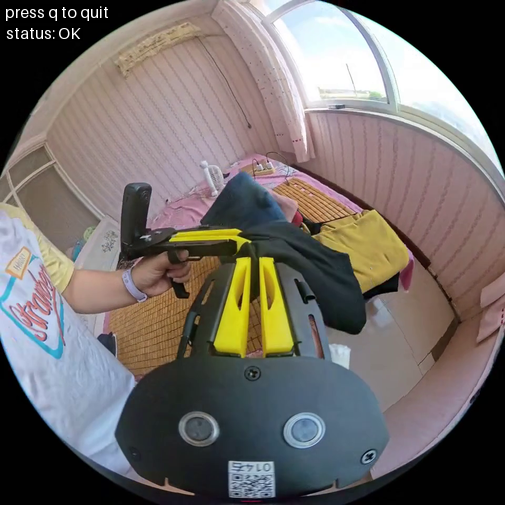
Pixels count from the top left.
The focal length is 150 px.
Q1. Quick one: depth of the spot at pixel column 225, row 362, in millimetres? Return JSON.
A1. {"answer_mm": 47}

